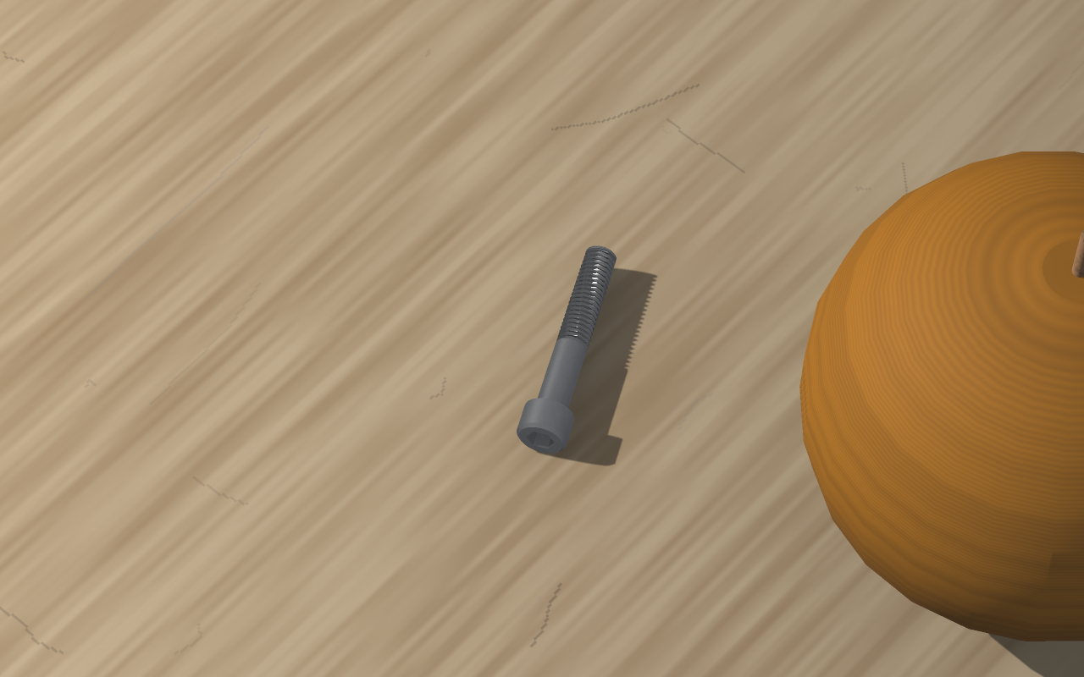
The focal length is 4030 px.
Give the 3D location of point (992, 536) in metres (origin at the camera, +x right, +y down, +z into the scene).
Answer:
(0.073, 0.032, 0.651)

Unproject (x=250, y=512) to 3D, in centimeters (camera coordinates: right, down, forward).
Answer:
(-5.2, 3.1, 71.2)

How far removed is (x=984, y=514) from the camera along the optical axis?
0.650 meters

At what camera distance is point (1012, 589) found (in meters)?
0.658

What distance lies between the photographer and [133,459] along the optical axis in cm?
71.7

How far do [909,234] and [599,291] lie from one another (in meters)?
0.083

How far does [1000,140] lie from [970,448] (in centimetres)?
12.7

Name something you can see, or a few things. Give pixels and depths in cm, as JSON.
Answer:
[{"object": "bolt", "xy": [567, 357], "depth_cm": 72.2}]

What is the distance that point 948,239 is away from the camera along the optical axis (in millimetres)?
660

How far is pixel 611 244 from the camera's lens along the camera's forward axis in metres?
0.745

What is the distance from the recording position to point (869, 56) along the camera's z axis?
770 millimetres

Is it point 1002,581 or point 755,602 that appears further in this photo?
point 755,602

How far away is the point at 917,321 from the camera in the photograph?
654mm

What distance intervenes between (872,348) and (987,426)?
2.5cm

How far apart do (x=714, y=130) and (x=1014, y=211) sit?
111 mm

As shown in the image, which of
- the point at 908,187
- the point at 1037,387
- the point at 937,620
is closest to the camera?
the point at 1037,387

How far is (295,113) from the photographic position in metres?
0.759

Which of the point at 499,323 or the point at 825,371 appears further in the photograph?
the point at 499,323
